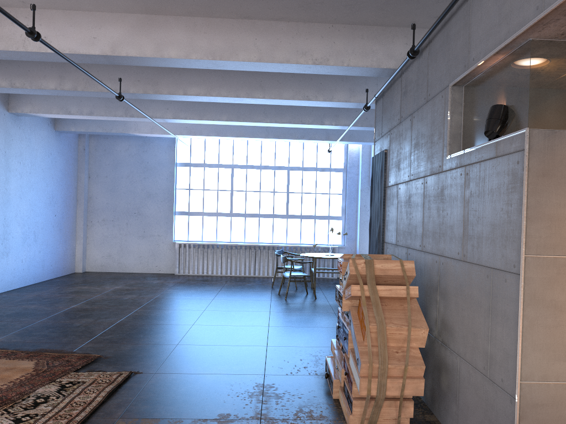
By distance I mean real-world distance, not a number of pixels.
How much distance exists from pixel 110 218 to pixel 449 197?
11123 mm

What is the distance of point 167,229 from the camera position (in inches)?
517

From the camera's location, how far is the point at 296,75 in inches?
304

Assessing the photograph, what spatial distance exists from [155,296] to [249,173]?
16.2 feet

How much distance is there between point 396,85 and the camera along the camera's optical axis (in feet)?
19.1

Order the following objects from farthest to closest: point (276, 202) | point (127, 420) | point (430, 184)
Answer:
1. point (276, 202)
2. point (430, 184)
3. point (127, 420)

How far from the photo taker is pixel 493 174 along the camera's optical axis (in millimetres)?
3089

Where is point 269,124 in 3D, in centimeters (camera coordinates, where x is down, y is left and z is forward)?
(-198, 69, 983)

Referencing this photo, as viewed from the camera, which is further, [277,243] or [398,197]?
[277,243]

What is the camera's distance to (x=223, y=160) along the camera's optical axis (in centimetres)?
1330

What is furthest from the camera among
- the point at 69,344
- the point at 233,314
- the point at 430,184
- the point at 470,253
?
the point at 233,314

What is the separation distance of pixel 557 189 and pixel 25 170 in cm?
1036

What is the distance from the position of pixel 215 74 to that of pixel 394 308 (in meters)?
5.31

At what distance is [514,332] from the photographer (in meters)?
2.76

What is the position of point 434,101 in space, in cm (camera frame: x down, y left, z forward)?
(-107, -116, 433)

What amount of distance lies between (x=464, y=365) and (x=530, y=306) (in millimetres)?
955

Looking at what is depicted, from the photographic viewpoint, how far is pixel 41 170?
10.8 meters

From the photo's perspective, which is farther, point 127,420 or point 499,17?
point 127,420

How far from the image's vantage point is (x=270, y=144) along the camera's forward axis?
13.4m

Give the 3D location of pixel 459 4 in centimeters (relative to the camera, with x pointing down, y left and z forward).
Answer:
(-169, -120, 378)

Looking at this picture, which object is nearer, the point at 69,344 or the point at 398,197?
the point at 398,197

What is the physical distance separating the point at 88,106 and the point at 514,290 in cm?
902

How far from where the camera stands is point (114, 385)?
14.7ft
